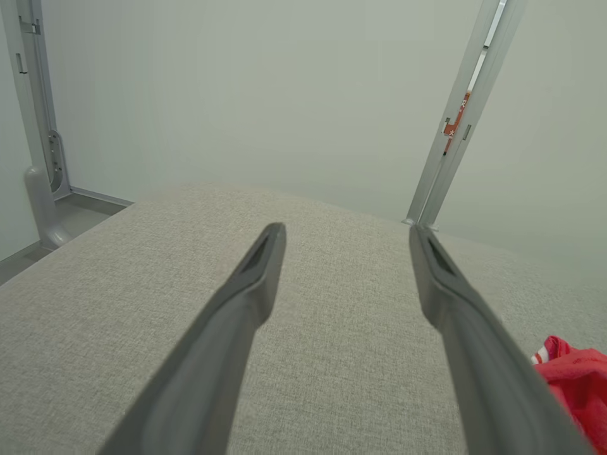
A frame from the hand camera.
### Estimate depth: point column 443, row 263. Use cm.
8.5 cm

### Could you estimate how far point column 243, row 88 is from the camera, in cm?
73.2 cm

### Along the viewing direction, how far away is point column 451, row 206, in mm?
739 mm

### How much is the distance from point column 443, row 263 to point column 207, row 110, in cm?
80.4 cm

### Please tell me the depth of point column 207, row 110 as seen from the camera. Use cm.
77.8 cm

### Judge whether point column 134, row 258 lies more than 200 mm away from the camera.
yes

